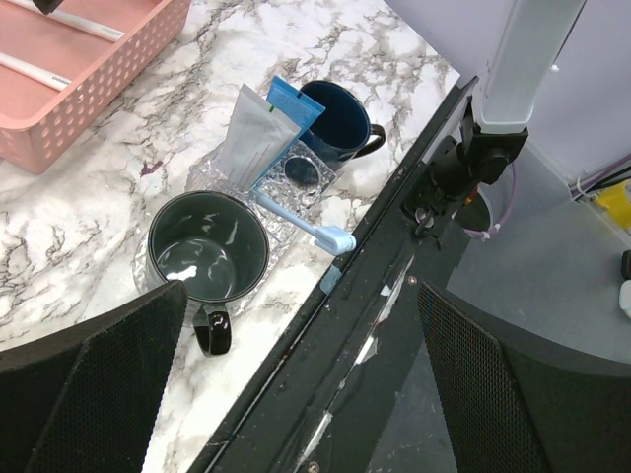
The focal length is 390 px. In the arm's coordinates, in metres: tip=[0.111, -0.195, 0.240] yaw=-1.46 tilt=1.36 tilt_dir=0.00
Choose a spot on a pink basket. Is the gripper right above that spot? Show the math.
Pink basket: at (42, 118)
Where the gripper would land: (214, 357)
Error right in the image ≈ -0.147 m
Error up in the image ≈ 0.158 m
Image right, in the arm's axes = (cos(yaw), sin(yaw)) = (cos(-1.46), sin(-1.46)) = (0.111, -0.994)
Image up, in the arm's axes = (-sin(yaw), cos(yaw)) = (0.994, 0.111)
Move = error right * image right + error up * image up = -0.147 * (0.111, -0.994) + 0.158 * (0.994, 0.111) = (0.141, 0.164) m
Goal = tip + move = (0.111, -0.195) + (0.141, 0.164) = (0.252, -0.031) m
Distance to move = sqrt(0.141^2 + 0.164^2) = 0.216 m
Lined up (within 0.02 m)? 0.216 >= 0.02, so no
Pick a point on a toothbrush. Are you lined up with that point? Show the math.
Toothbrush: at (333, 240)
Where the gripper would land: (214, 357)
Error right in the image ≈ 0.068 m
Error up in the image ≈ 0.081 m
Image right, in the arm's axes = (cos(yaw), sin(yaw)) = (cos(-1.46), sin(-1.46)) = (0.111, -0.994)
Image up, in the arm's axes = (-sin(yaw), cos(yaw)) = (0.994, 0.111)
Move = error right * image right + error up * image up = 0.068 * (0.111, -0.994) + 0.081 * (0.994, 0.111) = (0.088, -0.059) m
Goal = tip + move = (0.111, -0.195) + (0.088, -0.059) = (0.199, -0.254) m
Distance to move = sqrt(0.088^2 + (-0.059)^2) = 0.106 m
Lined up (within 0.02 m)? 0.106 >= 0.02, so no
